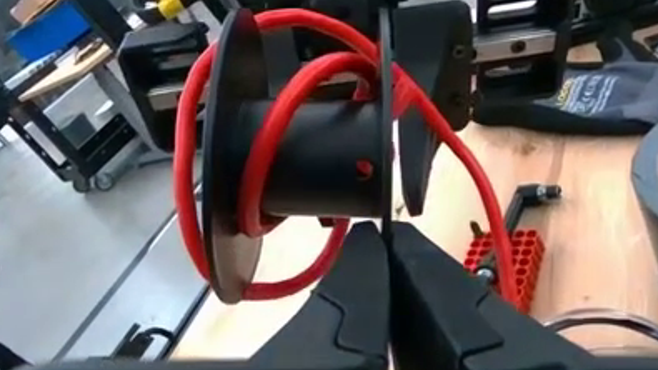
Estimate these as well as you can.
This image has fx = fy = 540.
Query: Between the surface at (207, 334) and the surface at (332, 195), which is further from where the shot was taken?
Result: The surface at (207, 334).
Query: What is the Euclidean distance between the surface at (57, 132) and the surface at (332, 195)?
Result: Approx. 3.860 m.
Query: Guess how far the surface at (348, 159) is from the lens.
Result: Approx. 0.120 m.
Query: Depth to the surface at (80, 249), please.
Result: Approx. 3.009 m.
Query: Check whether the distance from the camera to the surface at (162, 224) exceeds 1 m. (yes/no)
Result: Yes.
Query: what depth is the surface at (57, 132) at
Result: Approx. 3.524 m.
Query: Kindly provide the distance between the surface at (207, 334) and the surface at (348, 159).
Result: Approx. 0.397 m.
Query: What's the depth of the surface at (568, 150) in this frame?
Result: Approx. 0.419 m.
